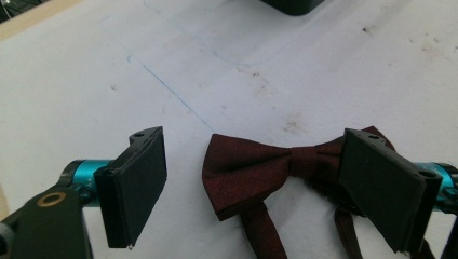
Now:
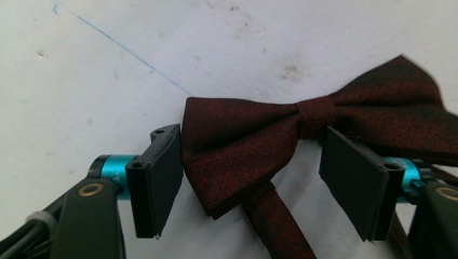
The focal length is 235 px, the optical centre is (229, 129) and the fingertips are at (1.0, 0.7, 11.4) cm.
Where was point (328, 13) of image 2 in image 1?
[326, 87]
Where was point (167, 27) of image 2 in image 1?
[205, 81]
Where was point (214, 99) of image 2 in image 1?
[232, 137]
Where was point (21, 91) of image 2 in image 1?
[95, 112]
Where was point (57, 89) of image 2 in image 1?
[120, 114]
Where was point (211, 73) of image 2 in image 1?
[232, 119]
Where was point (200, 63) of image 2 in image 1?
[225, 110]
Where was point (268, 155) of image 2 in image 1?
[265, 180]
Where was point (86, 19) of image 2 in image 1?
[149, 68]
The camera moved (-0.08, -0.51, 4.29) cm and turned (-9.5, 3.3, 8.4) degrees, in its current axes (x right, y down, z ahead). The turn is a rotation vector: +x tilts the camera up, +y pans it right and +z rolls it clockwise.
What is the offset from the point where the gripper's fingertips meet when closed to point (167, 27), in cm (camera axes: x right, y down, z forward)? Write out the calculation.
In image 1: (205, 81)
Lens distortion: small, but the parallax is too slight for a reliable depth
Depth: about 14.2 cm
Right of the camera = (x - centre x) * depth / focal length = (167 - 229) * 14.2 / 235 = -3.7 cm
Down from the camera = (y - centre y) * depth / focal length = (27 - 129) * 14.2 / 235 = -6.2 cm
Offset = (right, down, depth) - fingertips = (-3.7, -6.2, 14.2) - (1.0, 0.7, 11.4) = (-4.7, -6.9, 2.8) cm
Between the fingers? no
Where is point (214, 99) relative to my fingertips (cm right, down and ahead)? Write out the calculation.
In image 1: (232, 137)
Lens distortion: small
With the camera's turn undone = (232, 137) rotated by (9.5, -3.3, -8.4) degrees = (217, 98)
Disparity in x = 217 - 214 = 3 px, too small to triangulate
Depth: about 10.3 cm
Right of the camera = (x - centre x) * depth / focal length = (214 - 229) * 10.3 / 235 = -0.7 cm
Down from the camera = (y - centre y) * depth / focal length = (99 - 129) * 10.3 / 235 = -1.3 cm
Offset = (right, down, depth) - fingertips = (-0.7, -1.3, 10.3) - (1.0, 0.7, 11.4) = (-1.7, -2.0, -1.1) cm
Between the fingers? no
